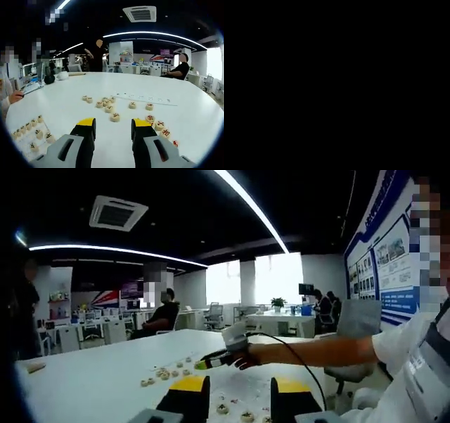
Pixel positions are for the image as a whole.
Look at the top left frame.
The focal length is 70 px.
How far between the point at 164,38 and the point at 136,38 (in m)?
2.063

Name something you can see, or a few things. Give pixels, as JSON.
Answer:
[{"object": "big white table", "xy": [196, 115]}]

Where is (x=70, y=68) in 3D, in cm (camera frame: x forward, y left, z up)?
(142.1, 95.9, 36.4)

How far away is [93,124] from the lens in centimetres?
7.9

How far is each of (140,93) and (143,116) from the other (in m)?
0.162

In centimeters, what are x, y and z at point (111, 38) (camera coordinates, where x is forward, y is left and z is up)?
(434.4, 9.6, 320.9)

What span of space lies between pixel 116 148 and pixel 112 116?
3.43 inches

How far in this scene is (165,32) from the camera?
2.289m

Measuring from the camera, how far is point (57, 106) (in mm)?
226

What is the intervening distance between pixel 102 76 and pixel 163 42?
5631mm

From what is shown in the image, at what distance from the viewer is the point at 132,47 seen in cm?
351.2

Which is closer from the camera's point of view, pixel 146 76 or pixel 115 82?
pixel 115 82

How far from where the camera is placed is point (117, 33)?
332.5cm

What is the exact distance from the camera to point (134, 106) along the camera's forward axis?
224mm

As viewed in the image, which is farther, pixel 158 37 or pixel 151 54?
pixel 151 54

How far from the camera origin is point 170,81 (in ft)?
1.772

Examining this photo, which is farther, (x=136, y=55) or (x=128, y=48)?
(x=136, y=55)

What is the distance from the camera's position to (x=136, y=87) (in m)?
0.415
